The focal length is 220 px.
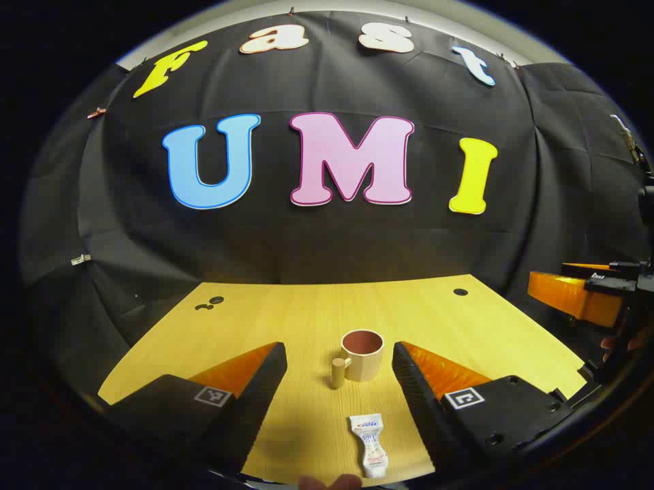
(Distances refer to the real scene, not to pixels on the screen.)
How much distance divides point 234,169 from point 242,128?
14.6 cm

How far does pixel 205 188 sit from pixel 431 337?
79.4cm

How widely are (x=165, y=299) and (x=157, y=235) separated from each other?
0.27 metres

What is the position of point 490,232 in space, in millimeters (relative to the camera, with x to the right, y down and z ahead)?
(632, -60, 676)

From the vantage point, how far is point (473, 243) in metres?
0.69

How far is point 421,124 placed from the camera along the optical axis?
21.20 inches

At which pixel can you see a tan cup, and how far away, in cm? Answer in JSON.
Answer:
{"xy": [362, 355], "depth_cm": 31.1}

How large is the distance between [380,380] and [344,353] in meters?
0.12

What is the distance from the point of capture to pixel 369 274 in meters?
0.73

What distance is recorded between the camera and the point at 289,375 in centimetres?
36.1

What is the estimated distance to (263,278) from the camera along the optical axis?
73.1cm

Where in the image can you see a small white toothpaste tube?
(369, 444)

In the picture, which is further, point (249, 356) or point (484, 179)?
point (484, 179)

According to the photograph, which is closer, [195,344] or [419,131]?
[195,344]

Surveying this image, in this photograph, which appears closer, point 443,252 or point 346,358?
point 346,358

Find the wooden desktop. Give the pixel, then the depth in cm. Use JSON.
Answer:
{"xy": [316, 312], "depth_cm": 59.2}

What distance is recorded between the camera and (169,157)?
52.9cm

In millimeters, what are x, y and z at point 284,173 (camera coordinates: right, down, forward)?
(-126, -235, 596)

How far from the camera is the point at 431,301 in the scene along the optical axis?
0.61 meters

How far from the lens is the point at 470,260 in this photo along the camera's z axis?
0.72 meters
